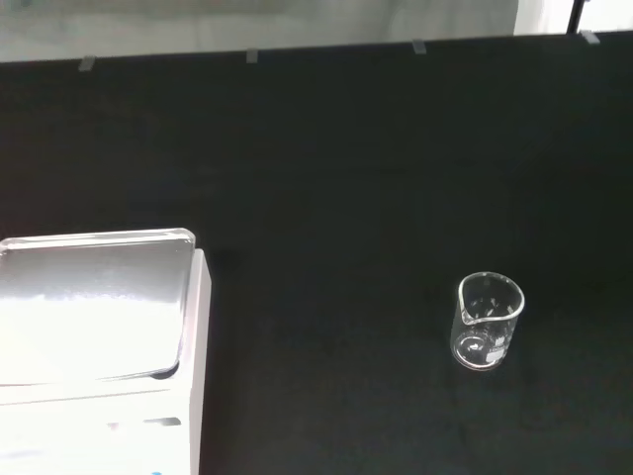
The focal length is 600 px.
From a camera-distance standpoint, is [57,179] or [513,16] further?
[513,16]

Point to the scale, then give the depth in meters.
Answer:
(93, 327), 0.501 meters

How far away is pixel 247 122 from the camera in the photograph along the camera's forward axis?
838 mm

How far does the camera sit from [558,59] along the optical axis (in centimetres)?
93.8

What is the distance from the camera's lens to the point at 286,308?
600mm

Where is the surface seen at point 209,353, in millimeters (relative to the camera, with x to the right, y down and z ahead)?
(-103, 108, 564)

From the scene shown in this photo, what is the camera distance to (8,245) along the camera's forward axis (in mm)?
569

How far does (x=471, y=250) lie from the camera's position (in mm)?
651

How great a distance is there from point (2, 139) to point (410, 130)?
0.549 m

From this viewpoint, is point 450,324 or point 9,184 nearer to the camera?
point 450,324

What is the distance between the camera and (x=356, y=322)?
586mm

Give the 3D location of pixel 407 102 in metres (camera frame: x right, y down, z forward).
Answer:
(0.126, -0.194, 0.864)

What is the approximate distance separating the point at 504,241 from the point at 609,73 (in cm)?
41.7

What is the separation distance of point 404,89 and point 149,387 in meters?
0.591

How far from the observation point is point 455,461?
19.11 inches

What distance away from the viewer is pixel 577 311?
23.23 inches

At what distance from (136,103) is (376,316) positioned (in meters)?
0.507

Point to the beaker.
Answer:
[489,323]

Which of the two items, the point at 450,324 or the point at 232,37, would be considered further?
the point at 232,37
